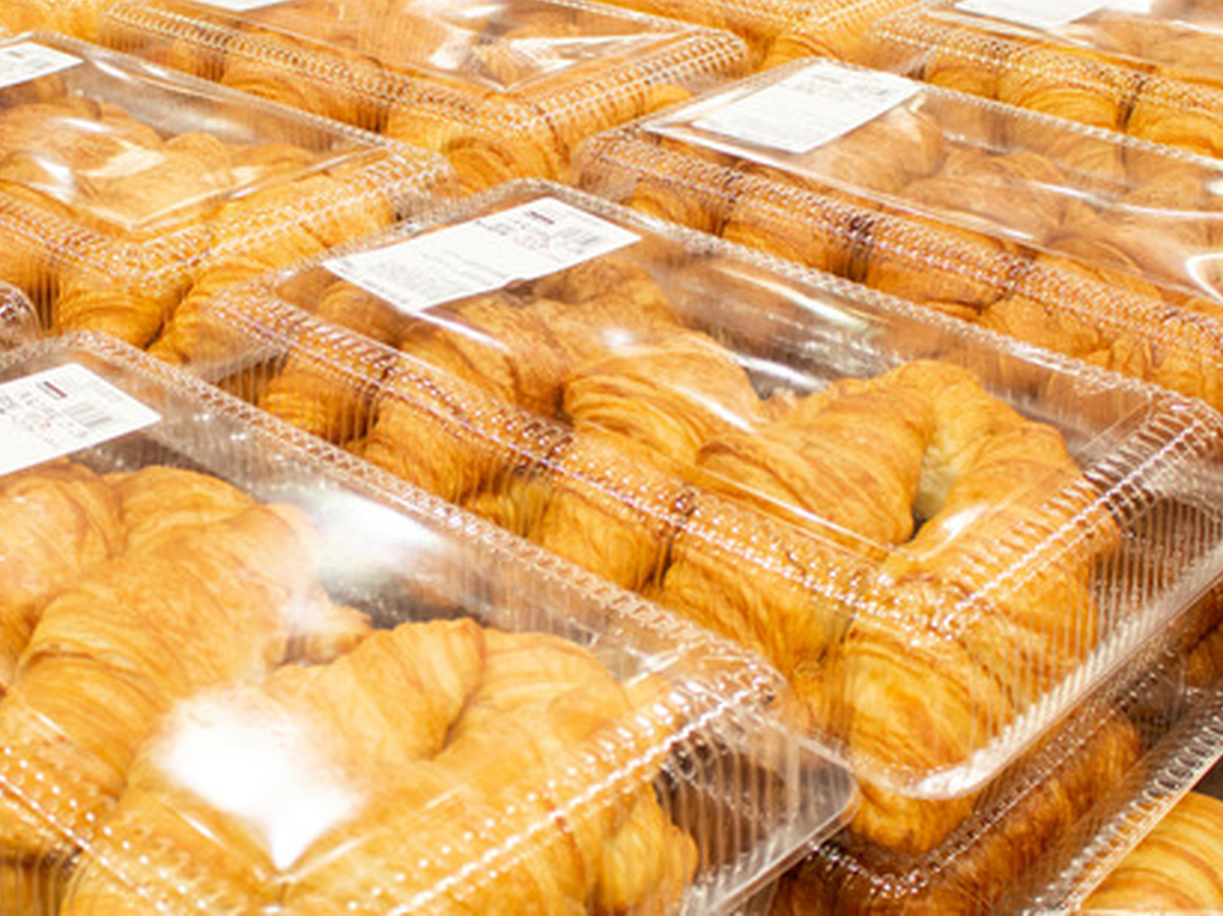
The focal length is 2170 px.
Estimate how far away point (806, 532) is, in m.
0.64
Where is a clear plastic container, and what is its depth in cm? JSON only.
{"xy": [774, 469], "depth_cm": 65.4}
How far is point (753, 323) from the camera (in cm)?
75.9
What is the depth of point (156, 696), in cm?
55.7
